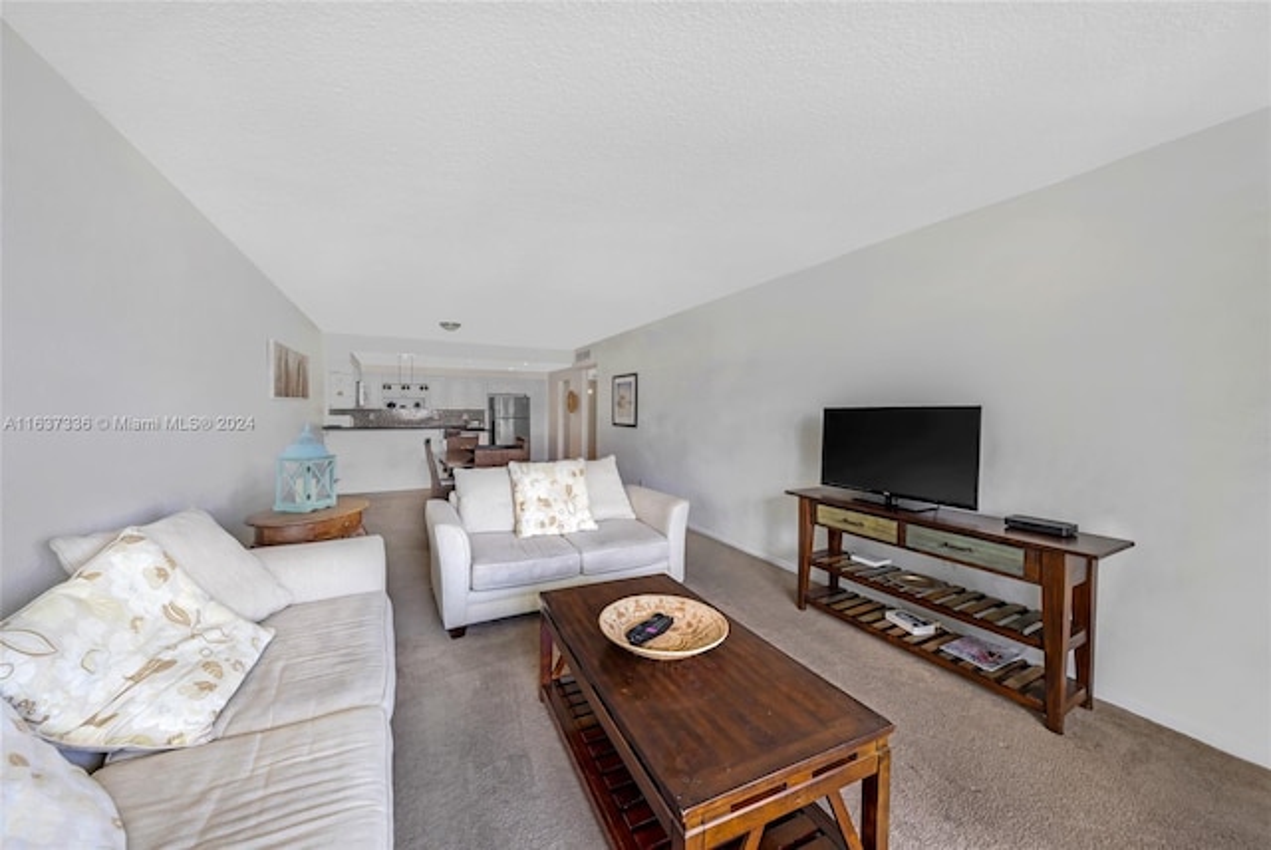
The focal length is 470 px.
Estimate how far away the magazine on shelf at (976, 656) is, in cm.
216.6
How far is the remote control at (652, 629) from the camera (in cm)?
153.4
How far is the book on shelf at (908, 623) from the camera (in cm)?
240.2
